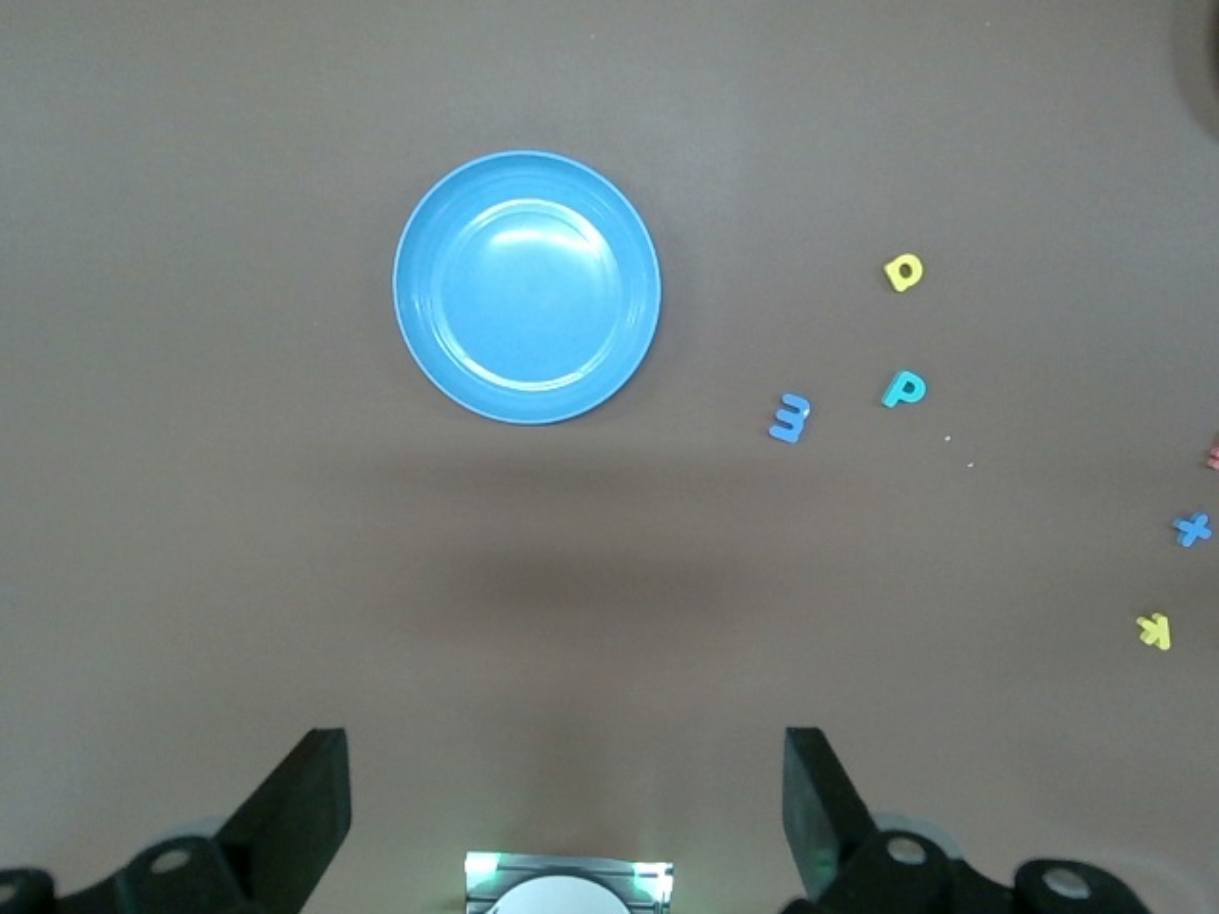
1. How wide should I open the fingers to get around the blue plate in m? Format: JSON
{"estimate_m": 0.197}
